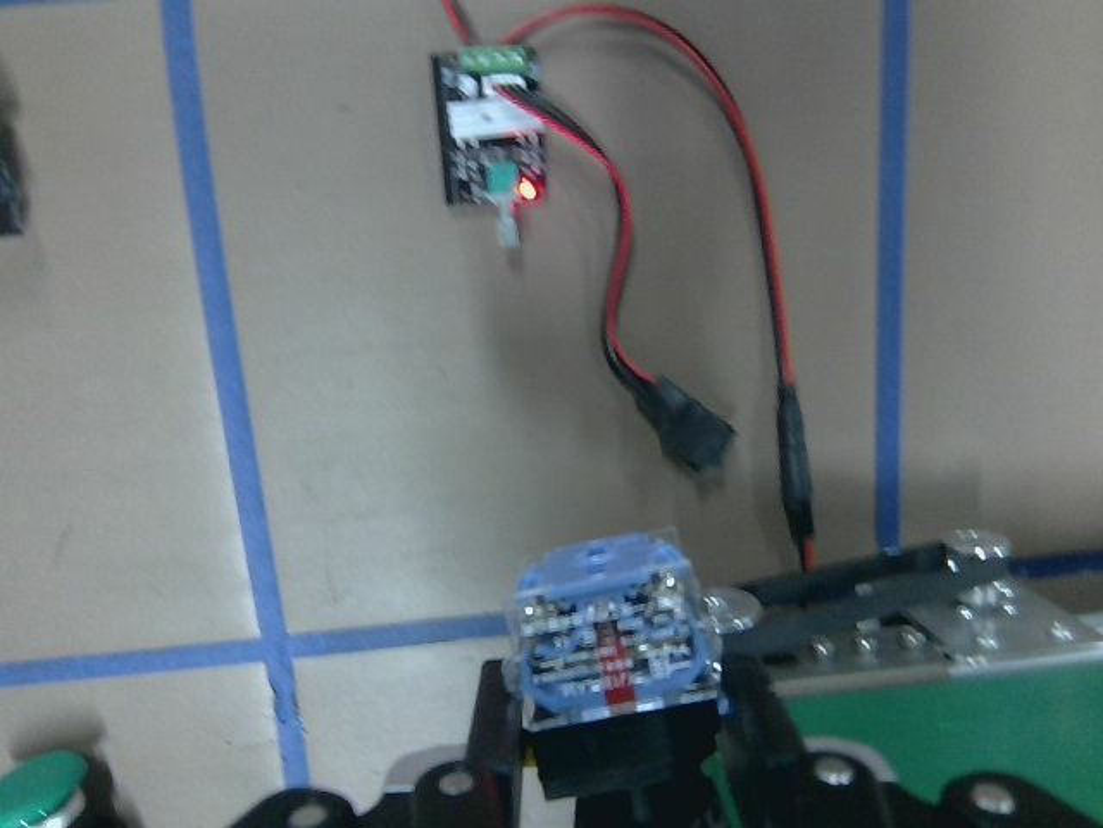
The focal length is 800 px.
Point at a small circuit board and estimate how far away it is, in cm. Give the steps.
Location: (492, 142)
Opposite edges: (484, 47), (495, 204)
Size in pixels = sqrt((495 - 484)**2 + (204 - 47)**2) = 157 px
Physical size ~ 4.9 cm
Distance = focal length * physical size / size in pixels = 800 * 4.9 / 157 = 25.0 cm
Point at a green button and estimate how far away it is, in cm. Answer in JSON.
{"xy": [43, 784], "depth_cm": 28.6}
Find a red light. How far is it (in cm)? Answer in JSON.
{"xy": [526, 188], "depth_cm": 27.3}
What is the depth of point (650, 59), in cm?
27.1
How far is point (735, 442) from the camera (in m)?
0.299
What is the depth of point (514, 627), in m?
0.135
